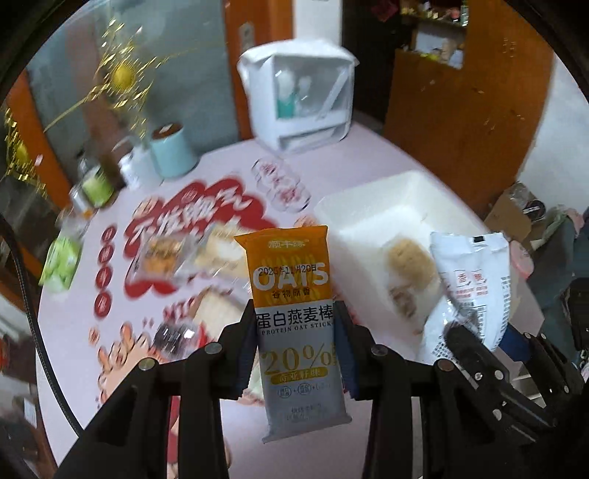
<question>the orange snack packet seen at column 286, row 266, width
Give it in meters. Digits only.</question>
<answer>0.042</answer>
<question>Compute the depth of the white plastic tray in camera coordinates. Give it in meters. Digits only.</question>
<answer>0.417</answer>
